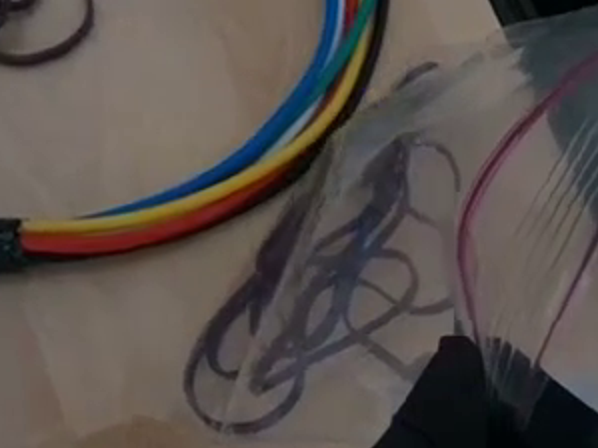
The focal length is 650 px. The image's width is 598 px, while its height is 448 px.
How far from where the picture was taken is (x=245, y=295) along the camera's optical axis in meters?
0.221

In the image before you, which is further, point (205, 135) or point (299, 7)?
point (299, 7)

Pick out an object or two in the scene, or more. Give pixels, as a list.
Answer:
- multicoloured cable (283, 127)

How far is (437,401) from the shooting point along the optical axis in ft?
0.255

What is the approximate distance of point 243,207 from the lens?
0.739 feet

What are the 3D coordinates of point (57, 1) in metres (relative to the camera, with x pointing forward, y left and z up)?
(0.242, 0.080, 0.075)

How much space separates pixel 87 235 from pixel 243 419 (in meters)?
0.073

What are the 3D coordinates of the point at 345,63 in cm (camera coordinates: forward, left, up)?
(24.6, -1.8, 6.0)

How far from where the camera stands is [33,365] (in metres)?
0.205

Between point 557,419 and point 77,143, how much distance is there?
0.192 meters

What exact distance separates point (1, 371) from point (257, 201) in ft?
0.296

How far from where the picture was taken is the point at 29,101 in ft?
0.753

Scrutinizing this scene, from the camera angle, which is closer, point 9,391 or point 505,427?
point 505,427

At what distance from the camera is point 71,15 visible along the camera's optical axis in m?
0.241

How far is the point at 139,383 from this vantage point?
0.208m

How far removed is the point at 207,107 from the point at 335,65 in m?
0.048

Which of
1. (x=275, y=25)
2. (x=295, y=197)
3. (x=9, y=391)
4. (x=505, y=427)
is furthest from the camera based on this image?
(x=275, y=25)

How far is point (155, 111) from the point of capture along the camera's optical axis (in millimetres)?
235
